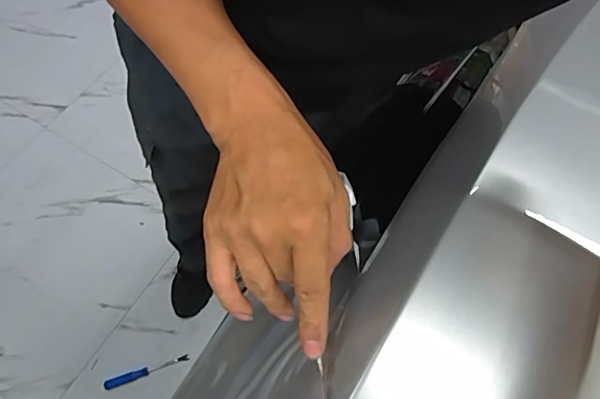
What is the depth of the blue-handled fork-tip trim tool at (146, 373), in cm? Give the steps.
Opposite edges: (103, 387), (189, 355)
True span parallel to the image plane ≈ 23.1 cm
Span in pixels = √((189 - 103)² + (387 - 355)²) = 92 px
Focal length ≈ 460 px
Distance = focal length · true span / span in pixels = 460 · 23.1 / 92 = 115.5 cm
